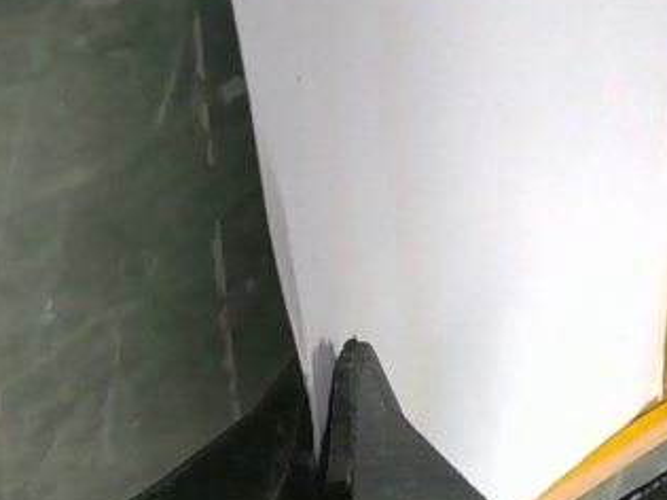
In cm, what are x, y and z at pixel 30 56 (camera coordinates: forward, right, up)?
(21.3, -6.9, 4.5)

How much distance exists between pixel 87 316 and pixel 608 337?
0.702 feet

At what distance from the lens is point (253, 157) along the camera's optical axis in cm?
25.7

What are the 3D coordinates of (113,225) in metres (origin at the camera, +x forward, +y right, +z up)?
(0.241, -0.057, 0.006)

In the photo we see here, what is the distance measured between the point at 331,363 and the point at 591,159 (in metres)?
0.214

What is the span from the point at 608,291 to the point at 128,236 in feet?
0.644

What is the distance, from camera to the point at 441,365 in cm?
30.1

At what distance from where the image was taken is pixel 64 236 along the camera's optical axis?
0.771 feet

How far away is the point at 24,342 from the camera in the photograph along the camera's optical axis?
241 mm

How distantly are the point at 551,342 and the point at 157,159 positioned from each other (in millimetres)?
173

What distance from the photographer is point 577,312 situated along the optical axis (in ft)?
1.131

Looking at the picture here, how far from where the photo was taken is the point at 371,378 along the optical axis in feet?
0.394

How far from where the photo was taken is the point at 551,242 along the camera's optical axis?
319 mm

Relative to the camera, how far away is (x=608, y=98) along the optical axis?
12.20 inches

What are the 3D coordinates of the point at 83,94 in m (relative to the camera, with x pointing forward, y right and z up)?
(0.223, -0.060, 0.038)

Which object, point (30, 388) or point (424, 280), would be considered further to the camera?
point (424, 280)

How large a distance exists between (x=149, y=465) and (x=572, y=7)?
0.193 meters

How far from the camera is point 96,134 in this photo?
0.229 meters

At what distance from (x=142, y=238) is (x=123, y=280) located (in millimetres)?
13
